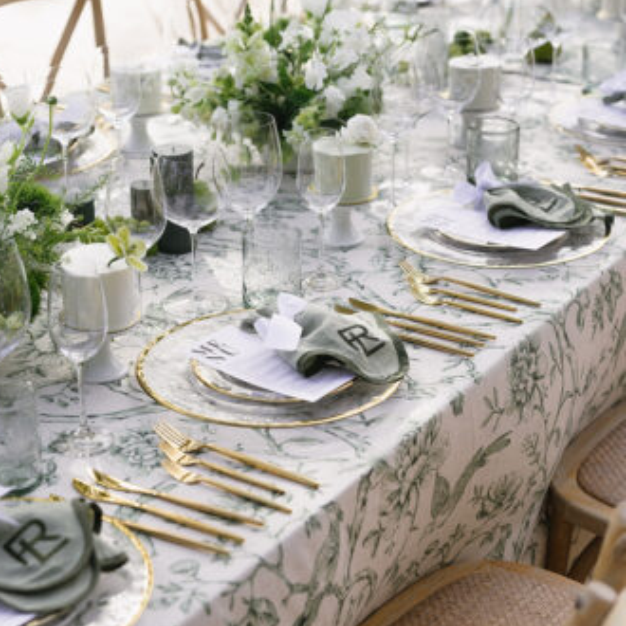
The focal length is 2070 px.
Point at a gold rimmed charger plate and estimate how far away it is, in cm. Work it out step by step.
Location: (228, 405)
Endpoints: (137, 363), (384, 401)
Span in the image = sqrt((384 - 137)**2 + (401 - 363)**2) = 250 px
True span ~ 30.0 cm
Distance = focal length * true span / span in the image = 2070 * 30.0 / 250 = 248.4 cm
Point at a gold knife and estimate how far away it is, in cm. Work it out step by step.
Location: (173, 499)
Endpoints: (93, 477), (264, 524)
Span in the image = sqrt((264 - 93)**2 + (524 - 477)**2) = 177 px
True span ~ 19.8 cm
Distance = focal length * true span / span in the image = 2070 * 19.8 / 177 = 231.6 cm
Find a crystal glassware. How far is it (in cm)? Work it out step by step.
Location: (78, 344)
Endpoints: (73, 270), (86, 456)
Span in the image = sqrt((86 - 73)**2 + (456 - 270)**2) = 186 px
True span ~ 21.5 cm
Distance = focal length * true span / span in the image = 2070 * 21.5 / 186 = 239.3 cm
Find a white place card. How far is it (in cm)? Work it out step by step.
Location: (264, 365)
Endpoints: (196, 344), (334, 389)
Span in the image = sqrt((334 - 196)**2 + (389 - 344)**2) = 145 px
True span ~ 17.9 cm
Distance = focal length * true span / span in the image = 2070 * 17.9 / 145 = 255.5 cm
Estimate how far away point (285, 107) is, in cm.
307.8
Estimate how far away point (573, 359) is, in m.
2.773
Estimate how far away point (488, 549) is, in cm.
274.9
